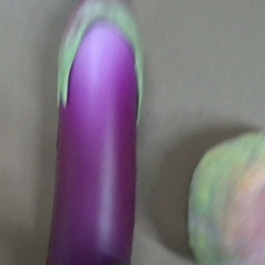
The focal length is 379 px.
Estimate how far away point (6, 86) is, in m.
0.18
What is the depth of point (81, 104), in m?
0.15
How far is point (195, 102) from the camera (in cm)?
19.1
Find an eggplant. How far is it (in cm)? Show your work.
Location: (93, 203)
Endpoints: (56, 173), (135, 184)
Size in the image = √((135 − 56)² + (184 − 173)²) = 80 px
True size ≈ 3.4 cm
Distance from the camera = focal length × true size ÷ size in the image = 379 × 3.4 ÷ 80 = 16.1 cm
